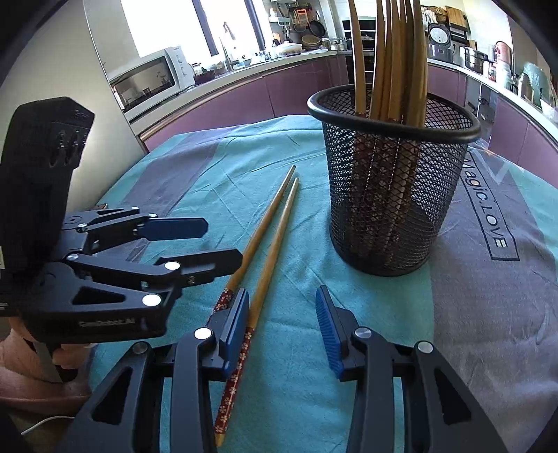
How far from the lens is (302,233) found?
156 millimetres

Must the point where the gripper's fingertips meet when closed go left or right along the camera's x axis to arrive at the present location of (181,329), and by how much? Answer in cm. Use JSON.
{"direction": "left", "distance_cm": 6.9}

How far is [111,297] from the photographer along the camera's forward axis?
64 millimetres

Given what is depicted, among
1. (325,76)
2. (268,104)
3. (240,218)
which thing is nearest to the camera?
(240,218)

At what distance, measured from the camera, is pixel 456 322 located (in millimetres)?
87

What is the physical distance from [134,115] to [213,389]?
91.5 cm

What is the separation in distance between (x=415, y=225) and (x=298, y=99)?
4.905ft

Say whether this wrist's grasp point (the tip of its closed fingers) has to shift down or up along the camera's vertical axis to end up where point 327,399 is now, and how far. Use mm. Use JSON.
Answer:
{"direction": "down", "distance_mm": 44}

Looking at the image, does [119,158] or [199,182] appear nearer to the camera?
[199,182]

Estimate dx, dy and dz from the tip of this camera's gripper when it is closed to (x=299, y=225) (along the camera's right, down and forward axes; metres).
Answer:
(0.013, -0.048, 0.033)

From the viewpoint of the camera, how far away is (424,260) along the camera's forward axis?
117mm

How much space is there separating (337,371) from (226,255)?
85 millimetres

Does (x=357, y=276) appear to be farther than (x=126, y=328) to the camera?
Yes

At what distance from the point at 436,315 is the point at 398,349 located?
5.2 centimetres

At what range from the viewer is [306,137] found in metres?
0.244

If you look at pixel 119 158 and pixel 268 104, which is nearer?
pixel 119 158

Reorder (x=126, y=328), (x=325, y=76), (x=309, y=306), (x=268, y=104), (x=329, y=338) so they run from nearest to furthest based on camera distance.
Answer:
(x=126, y=328) → (x=329, y=338) → (x=309, y=306) → (x=268, y=104) → (x=325, y=76)

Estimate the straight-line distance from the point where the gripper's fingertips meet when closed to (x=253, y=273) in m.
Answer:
0.029

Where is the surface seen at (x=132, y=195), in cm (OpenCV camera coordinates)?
(-24.2, -7.4, 28.2)

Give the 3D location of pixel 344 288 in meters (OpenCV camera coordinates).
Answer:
(0.038, 0.028, 0.124)

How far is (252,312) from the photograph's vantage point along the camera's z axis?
12.3cm

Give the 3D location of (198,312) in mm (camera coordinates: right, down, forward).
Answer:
(-56, 48, 132)

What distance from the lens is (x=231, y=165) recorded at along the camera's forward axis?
24.7 centimetres

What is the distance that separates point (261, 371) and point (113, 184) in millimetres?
528

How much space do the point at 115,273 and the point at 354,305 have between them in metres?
0.127

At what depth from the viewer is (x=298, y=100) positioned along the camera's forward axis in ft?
4.026

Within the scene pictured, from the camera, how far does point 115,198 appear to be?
11.85 inches
